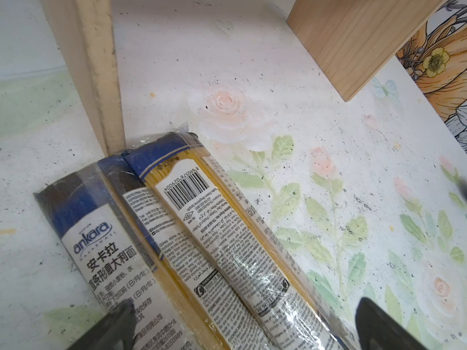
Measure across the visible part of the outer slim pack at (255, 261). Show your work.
Real span ~ 5.0 cm
Opposite edges: (230, 283), (278, 243)
Span in pixels = sqrt((278 - 230)**2 + (283 - 243)**2) = 62 px
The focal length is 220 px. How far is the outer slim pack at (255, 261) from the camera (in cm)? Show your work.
Distance = focal length * real span / span in pixels = 220 * 5.0 / 62 = 17.7 cm
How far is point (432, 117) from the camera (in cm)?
53.1
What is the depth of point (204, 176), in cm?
18.7
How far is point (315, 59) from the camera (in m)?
0.424
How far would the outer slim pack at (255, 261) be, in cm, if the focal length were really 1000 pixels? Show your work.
Distance = focal length * real span / span in pixels = 1000 * 5.0 / 62 = 80.6 cm
